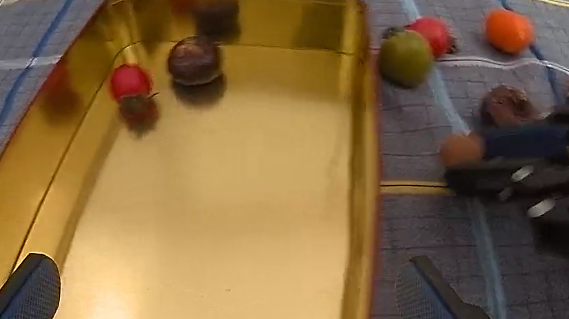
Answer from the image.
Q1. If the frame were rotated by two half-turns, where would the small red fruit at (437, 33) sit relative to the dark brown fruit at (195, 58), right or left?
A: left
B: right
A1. B

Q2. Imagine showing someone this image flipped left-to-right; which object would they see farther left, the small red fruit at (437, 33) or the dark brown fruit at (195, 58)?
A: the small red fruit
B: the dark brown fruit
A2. A

